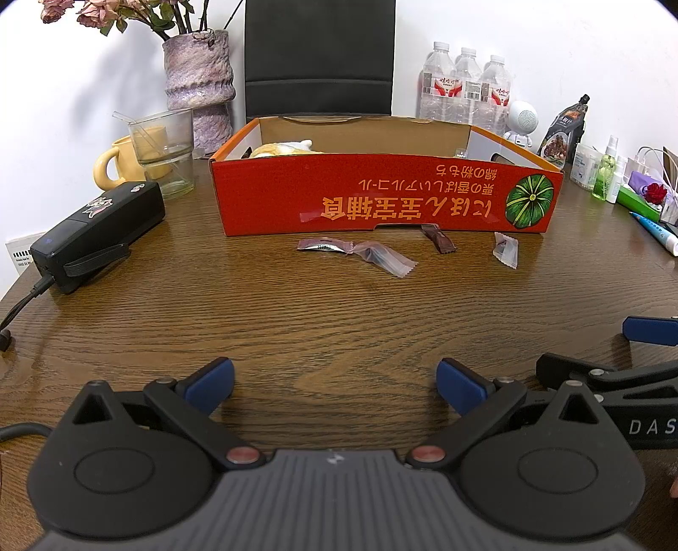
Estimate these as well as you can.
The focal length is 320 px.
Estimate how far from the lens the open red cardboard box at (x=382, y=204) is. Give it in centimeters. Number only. 25.6
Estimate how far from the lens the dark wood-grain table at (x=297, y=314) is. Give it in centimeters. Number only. 19.2
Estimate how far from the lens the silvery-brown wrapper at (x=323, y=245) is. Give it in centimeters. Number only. 24.5
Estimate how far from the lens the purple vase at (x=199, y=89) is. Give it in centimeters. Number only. 43.2
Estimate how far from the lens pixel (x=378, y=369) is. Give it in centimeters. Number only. 15.9
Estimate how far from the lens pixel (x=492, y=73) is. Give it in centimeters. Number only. 51.6
